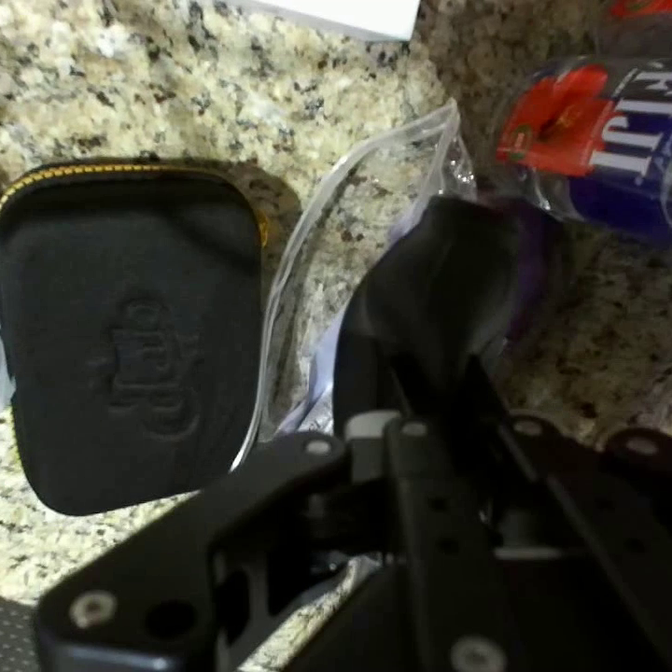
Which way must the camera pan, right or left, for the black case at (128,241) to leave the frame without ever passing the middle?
Right.
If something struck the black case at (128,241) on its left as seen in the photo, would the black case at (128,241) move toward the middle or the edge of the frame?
The middle.
